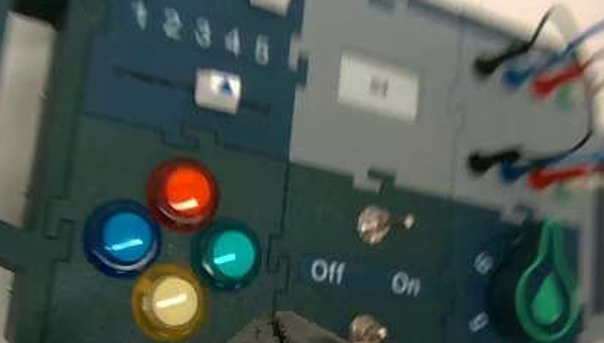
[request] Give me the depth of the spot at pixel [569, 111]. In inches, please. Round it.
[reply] 16 inches
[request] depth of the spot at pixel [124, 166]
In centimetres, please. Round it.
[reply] 26 centimetres
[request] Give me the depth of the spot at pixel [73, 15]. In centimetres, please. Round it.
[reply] 26 centimetres
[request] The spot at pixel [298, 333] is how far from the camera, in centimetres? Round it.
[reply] 12 centimetres
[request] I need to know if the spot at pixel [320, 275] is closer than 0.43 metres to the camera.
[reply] yes
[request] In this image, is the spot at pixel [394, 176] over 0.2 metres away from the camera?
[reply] yes
